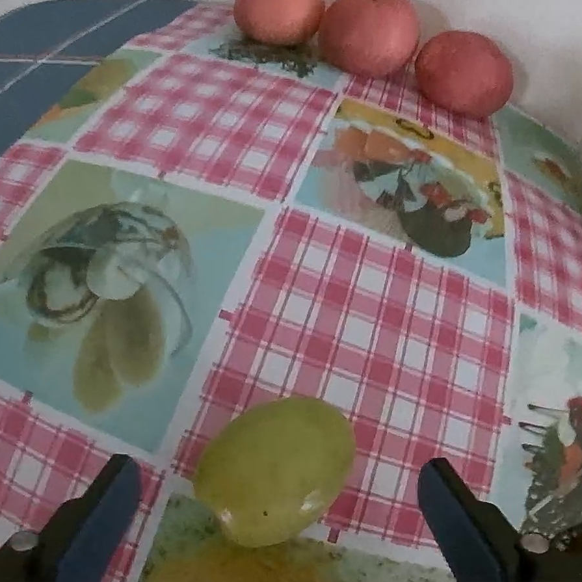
Width-wise, the green mango comes in at 4.7 cm.
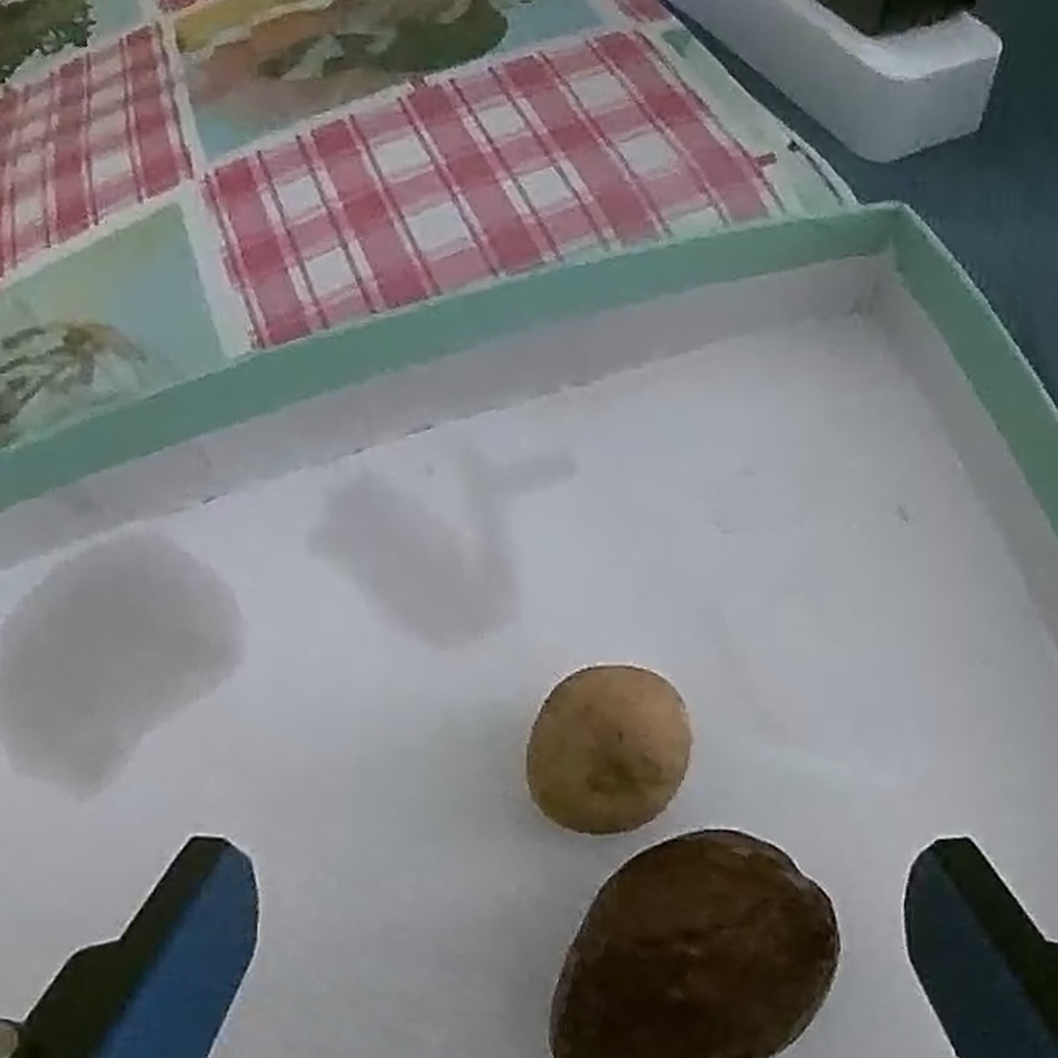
Width-wise, the small round tan fruit comes in at 2.4 cm.
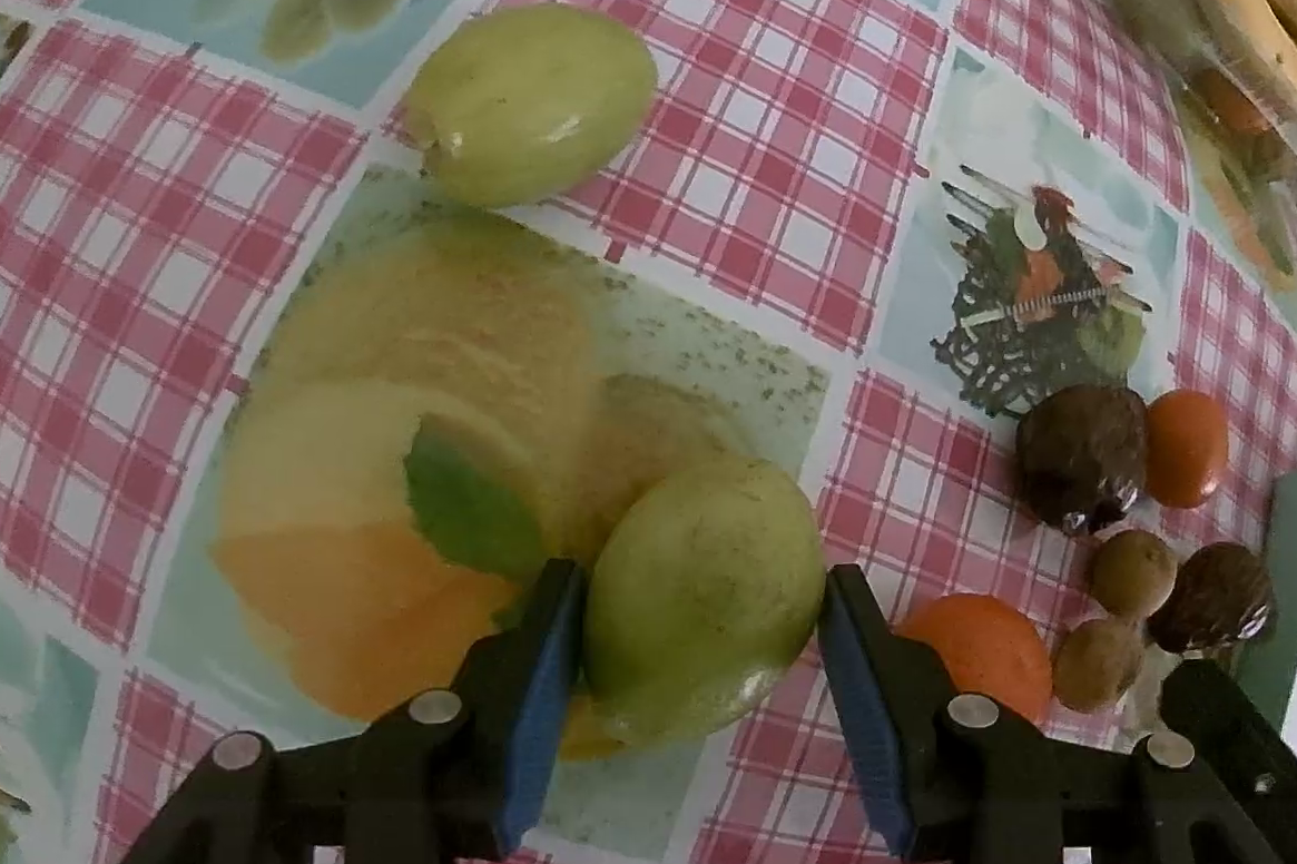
Width-wise, the green mango-like fruit comes in at 3.9 cm.
